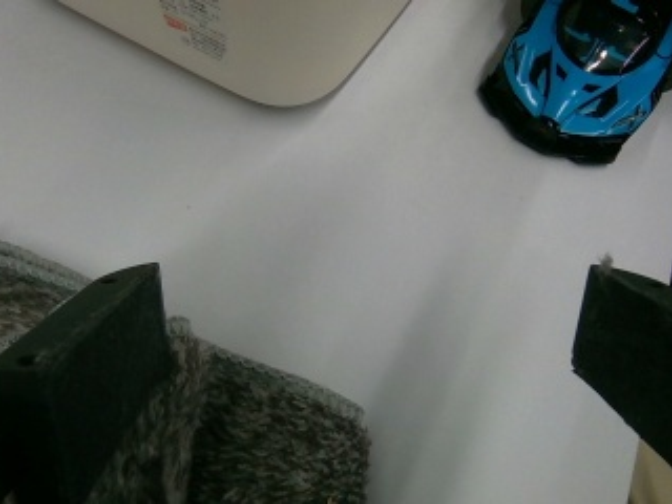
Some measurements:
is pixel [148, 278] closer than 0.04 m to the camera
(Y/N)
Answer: N
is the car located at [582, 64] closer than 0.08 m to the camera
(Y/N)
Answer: N
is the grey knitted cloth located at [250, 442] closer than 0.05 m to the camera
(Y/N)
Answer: N
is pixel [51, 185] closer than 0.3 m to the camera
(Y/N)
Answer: Y
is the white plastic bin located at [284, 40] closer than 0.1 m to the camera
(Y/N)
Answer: N
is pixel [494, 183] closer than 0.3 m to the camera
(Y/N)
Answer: Y
